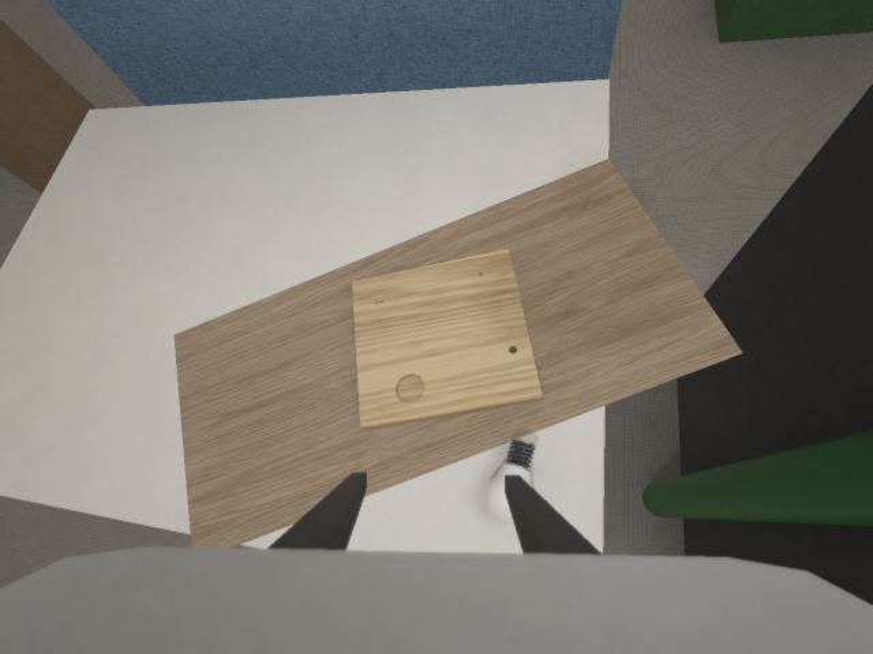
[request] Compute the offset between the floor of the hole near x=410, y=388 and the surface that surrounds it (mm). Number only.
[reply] 9
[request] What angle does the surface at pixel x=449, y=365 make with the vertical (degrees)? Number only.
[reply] 90
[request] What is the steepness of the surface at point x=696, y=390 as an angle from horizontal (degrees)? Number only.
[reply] 90
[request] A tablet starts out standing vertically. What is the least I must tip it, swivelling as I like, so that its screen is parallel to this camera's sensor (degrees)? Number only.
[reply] 65
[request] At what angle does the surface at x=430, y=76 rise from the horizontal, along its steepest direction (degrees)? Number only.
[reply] 90
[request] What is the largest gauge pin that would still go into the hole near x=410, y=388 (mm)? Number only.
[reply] 33
